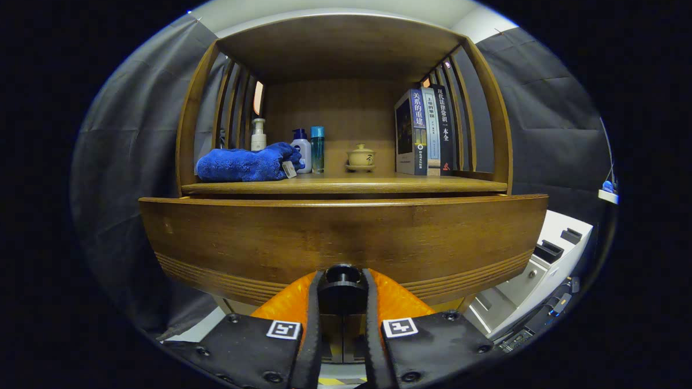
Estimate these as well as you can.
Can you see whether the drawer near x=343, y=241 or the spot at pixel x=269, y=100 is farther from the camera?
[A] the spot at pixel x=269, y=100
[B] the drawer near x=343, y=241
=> A
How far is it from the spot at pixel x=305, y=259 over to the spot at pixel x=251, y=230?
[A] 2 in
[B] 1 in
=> A
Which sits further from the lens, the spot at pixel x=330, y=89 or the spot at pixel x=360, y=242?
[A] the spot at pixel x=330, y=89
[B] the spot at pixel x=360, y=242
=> A
